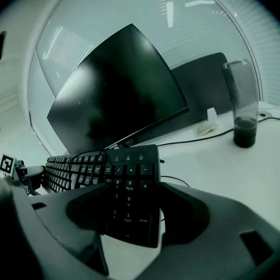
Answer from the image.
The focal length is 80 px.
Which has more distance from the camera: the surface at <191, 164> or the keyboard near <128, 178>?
surface at <191, 164>
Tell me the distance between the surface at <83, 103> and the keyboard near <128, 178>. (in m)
0.318
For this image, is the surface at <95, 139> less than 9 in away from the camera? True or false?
false
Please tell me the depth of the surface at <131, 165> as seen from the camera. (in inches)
3.8
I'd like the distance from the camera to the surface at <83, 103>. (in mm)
257
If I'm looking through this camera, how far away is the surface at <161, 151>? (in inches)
12.6
